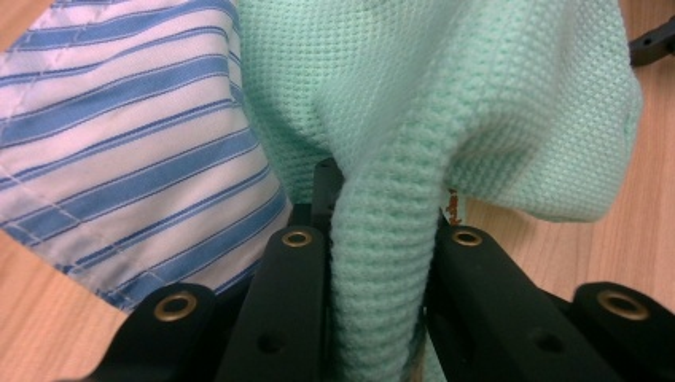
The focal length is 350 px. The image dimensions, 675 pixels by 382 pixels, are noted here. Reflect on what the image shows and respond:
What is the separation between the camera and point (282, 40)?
126 mm

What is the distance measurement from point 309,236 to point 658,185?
0.627ft

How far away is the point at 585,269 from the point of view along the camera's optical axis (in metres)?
0.155

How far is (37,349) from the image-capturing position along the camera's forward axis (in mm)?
140

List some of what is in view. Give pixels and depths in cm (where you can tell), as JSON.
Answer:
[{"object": "green cloth", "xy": [382, 263], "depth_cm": 7.0}, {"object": "striped cloth", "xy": [120, 150]}]

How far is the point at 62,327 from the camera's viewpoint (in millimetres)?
143

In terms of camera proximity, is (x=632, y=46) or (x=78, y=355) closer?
(x=78, y=355)

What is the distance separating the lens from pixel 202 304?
6.2cm

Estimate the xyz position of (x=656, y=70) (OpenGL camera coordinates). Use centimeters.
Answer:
(18.0, 6.8, -19.4)

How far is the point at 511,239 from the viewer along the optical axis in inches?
6.31

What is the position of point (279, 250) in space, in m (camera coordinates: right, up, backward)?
(-0.012, -0.013, -0.074)

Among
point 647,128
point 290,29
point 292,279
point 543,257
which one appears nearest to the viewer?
point 292,279

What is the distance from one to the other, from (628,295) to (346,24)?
0.111m

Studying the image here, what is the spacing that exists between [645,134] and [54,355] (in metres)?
0.298

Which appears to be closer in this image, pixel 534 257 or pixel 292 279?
pixel 292 279

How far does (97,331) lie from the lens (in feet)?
0.467

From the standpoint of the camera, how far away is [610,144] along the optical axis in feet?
0.337

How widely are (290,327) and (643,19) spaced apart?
0.927 feet
